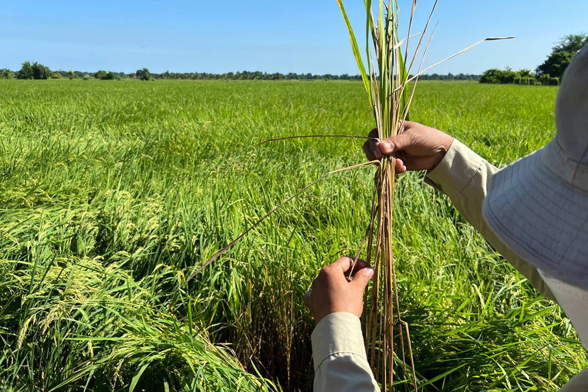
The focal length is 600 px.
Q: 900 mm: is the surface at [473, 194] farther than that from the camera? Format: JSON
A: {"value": true}
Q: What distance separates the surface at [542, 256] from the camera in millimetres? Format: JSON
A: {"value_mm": 720}
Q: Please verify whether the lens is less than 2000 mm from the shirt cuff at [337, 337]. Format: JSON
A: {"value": true}
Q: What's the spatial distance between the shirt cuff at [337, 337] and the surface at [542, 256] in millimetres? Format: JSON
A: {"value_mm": 381}
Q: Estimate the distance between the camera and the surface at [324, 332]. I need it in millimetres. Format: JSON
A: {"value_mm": 996}
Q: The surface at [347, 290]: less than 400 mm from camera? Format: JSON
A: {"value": false}
